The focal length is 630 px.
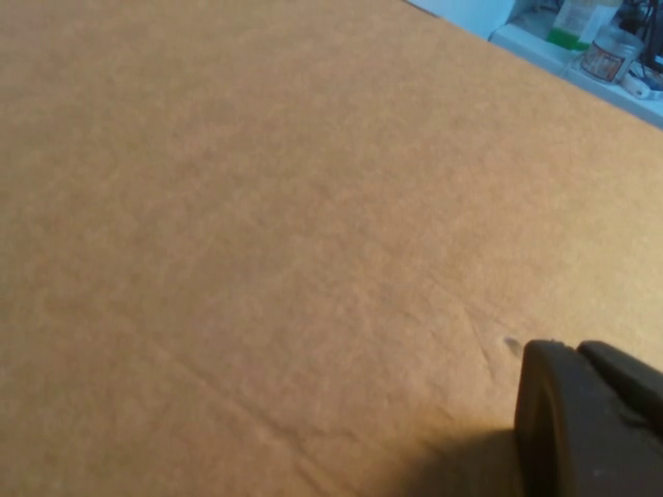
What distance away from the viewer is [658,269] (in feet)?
0.709

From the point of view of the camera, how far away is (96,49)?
22.6cm

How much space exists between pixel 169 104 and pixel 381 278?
0.316ft

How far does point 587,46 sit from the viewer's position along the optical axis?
131.8 cm

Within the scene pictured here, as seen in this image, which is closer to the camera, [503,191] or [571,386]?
[571,386]

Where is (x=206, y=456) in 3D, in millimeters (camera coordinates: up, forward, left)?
(-41, 130, 24)

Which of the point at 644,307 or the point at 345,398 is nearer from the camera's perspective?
the point at 345,398

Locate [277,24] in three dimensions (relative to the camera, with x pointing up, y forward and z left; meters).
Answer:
(0.101, 0.276, 0.021)

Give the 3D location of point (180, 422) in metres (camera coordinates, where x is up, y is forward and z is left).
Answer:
(-0.036, 0.134, 0.031)

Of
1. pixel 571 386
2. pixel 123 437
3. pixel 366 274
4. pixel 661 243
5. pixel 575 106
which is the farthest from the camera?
pixel 575 106

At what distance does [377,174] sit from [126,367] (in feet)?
0.365

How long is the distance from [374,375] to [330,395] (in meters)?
0.013

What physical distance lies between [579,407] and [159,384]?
8.8 centimetres

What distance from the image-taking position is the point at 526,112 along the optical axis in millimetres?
275

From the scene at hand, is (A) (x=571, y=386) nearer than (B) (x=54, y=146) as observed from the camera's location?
Yes

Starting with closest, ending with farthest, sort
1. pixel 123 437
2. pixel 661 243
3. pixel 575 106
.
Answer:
pixel 123 437 → pixel 661 243 → pixel 575 106

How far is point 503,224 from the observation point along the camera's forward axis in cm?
21.3

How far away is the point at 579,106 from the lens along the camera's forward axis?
29.2 cm

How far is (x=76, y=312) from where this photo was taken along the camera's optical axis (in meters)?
0.147

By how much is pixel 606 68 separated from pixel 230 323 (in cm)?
131.7

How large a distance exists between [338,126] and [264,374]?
114 mm

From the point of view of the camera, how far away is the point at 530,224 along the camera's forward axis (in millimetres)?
217

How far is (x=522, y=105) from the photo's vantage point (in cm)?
27.9
